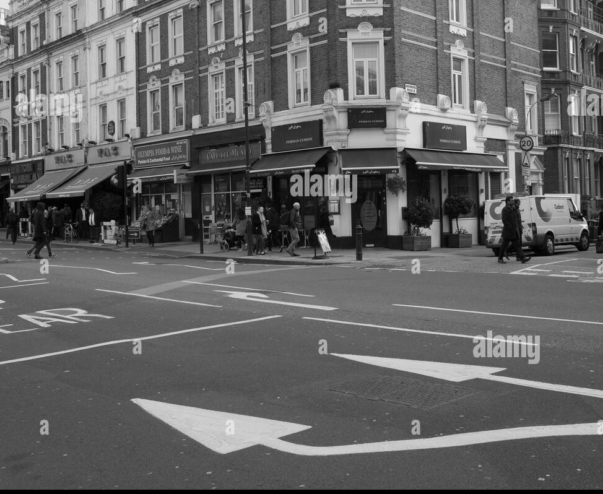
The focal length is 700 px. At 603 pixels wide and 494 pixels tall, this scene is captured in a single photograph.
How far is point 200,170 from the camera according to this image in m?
33.4

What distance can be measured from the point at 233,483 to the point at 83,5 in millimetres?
42982

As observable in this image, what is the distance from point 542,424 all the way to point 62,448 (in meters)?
3.53

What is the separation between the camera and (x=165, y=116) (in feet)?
120

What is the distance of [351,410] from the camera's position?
5872 mm

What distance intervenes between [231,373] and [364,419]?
7.07ft

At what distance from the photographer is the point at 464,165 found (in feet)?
93.5

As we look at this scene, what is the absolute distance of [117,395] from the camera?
6.67 metres

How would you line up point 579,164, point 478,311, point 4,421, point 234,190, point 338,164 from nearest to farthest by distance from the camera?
point 4,421, point 478,311, point 338,164, point 234,190, point 579,164

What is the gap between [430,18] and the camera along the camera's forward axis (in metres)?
28.5

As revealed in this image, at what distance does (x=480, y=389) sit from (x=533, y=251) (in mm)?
19604

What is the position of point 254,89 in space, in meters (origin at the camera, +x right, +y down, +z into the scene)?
(-2.06, -6.94, 30.82)

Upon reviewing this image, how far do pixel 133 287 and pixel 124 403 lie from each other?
9.43 meters

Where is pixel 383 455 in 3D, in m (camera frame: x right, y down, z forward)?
(0.55, 1.39, 4.75)

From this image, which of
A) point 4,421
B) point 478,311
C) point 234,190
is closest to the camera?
point 4,421

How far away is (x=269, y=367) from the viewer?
759 cm

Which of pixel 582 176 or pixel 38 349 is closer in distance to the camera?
pixel 38 349

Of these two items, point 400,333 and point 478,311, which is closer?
point 400,333

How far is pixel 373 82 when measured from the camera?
27.1m

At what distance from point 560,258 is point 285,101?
13.2m

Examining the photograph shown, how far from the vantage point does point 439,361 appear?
763 cm

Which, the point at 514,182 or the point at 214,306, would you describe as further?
the point at 514,182

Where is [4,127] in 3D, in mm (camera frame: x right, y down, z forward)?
(-21991, -8830, 52447)
